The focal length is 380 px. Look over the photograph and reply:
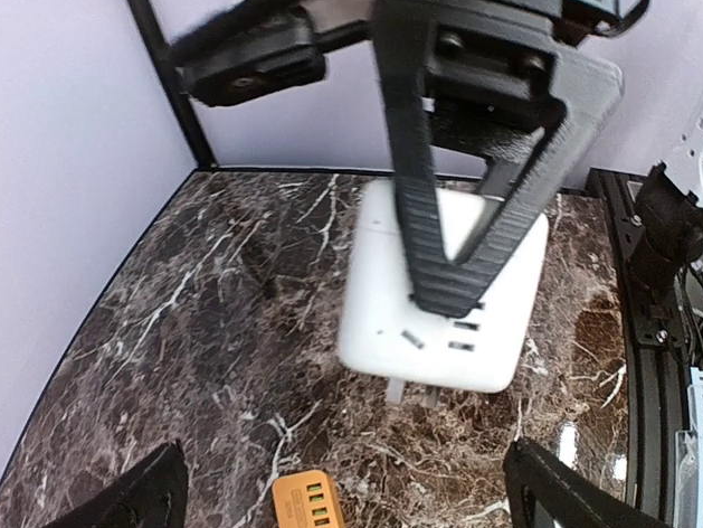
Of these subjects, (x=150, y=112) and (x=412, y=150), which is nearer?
(x=412, y=150)

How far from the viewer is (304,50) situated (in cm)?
11.8

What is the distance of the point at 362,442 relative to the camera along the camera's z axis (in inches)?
12.99

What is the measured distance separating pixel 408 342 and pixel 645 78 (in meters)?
0.56

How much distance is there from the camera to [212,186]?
64.2 centimetres

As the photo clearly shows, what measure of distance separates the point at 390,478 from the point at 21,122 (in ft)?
2.03

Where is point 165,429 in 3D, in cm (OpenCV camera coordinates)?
(-20.2, 18.1, 36.0)

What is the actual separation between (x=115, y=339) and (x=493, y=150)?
50.9cm

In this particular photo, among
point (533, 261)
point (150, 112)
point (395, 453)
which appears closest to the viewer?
point (533, 261)

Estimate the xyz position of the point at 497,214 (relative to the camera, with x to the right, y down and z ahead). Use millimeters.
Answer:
(38, -13, 94)

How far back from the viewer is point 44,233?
16.77 inches

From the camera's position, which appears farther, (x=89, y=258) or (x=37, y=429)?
(x=89, y=258)

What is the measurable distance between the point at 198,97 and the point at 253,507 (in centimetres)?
33.6

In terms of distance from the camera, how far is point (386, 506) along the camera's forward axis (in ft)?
0.94

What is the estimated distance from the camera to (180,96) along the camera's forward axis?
63.0 centimetres

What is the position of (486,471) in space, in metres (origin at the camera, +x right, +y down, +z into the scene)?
(0.121, 0.183, 0.291)

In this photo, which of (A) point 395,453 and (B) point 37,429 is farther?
(B) point 37,429

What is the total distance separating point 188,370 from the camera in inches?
16.02

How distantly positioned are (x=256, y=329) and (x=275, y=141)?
1.294ft

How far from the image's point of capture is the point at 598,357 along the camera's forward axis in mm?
335

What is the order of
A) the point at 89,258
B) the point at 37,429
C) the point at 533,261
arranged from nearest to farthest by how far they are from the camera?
the point at 533,261, the point at 37,429, the point at 89,258

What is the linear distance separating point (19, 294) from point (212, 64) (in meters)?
0.51

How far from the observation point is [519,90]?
0.287 feet
